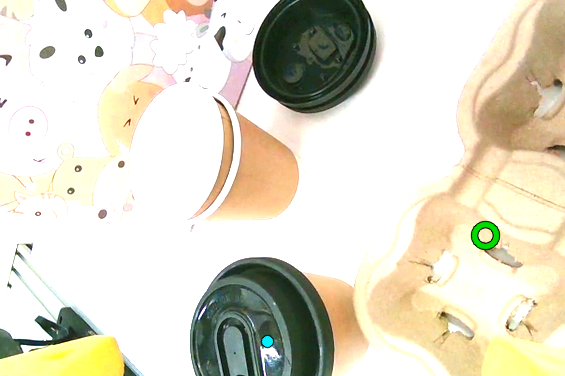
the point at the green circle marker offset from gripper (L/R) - Right 10 centimetres.
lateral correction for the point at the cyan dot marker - Left.
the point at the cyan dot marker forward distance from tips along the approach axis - 6 centimetres.
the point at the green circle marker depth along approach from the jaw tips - 11 centimetres.
